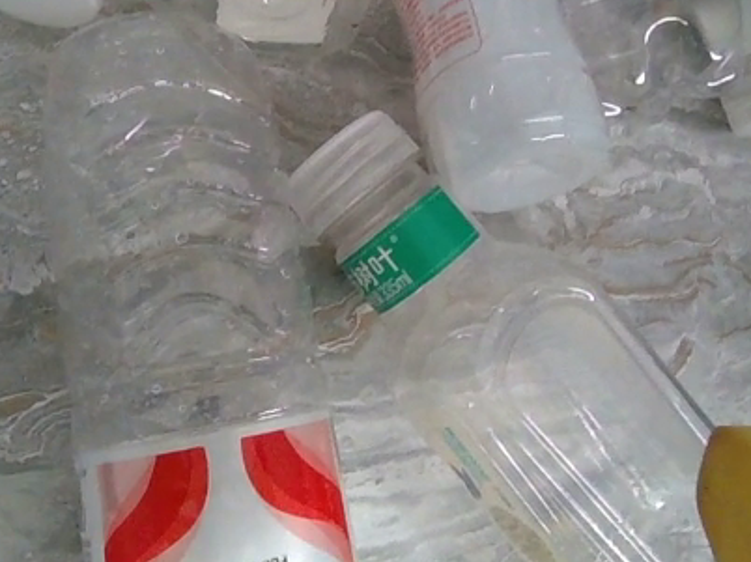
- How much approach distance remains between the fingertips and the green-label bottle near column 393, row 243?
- 10.6 cm
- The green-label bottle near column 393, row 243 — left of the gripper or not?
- nope
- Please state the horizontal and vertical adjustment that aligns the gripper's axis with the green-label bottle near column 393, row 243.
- right by 1.7 cm, down by 2.6 cm
